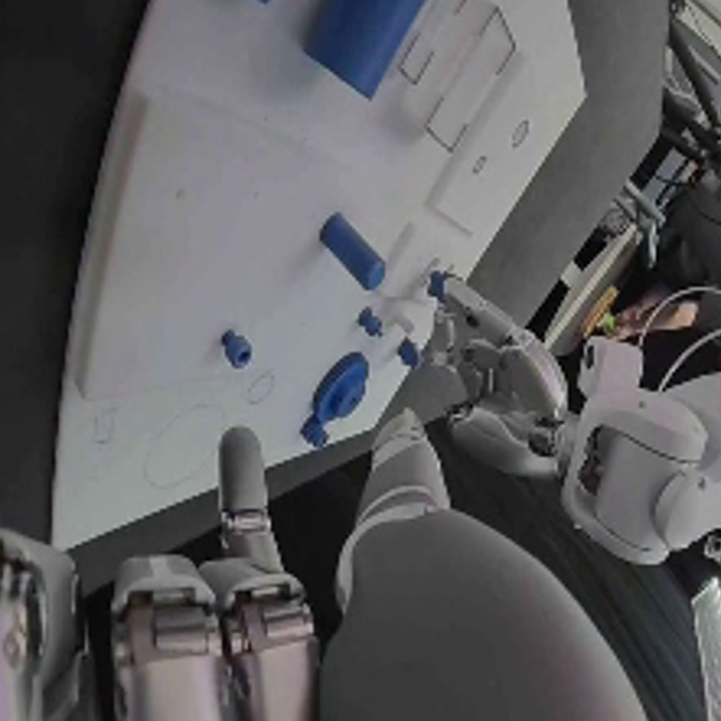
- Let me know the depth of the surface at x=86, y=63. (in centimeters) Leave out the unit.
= 13.0
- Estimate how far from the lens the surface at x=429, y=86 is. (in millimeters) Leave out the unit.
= 227
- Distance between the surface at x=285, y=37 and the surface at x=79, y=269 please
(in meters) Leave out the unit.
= 0.110
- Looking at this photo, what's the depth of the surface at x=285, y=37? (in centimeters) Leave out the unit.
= 16.6
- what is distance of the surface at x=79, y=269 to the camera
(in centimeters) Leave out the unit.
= 16.2
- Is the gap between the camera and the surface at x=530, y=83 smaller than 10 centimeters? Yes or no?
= no
